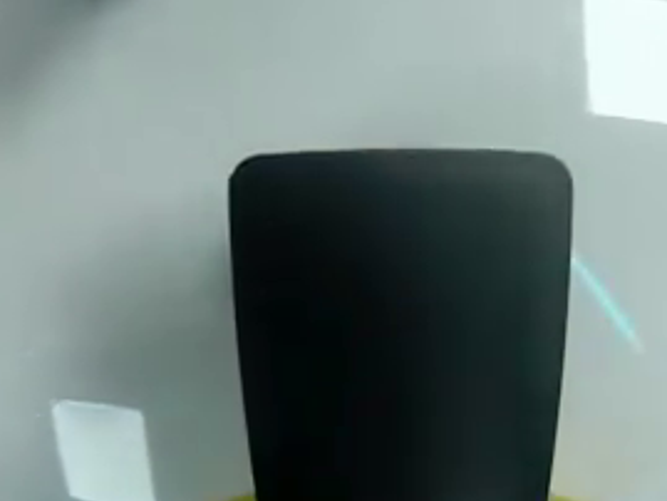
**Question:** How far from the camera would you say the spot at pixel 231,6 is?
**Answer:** 10.8 cm

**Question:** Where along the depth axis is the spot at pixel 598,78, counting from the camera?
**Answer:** 9.5 cm

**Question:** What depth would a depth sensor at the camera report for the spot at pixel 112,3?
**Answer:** 11.4 cm

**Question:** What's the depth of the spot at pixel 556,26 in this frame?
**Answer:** 9.6 cm

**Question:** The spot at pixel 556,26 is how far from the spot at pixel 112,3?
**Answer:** 10.5 cm

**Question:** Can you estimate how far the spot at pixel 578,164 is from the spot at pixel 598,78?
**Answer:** 2.0 cm

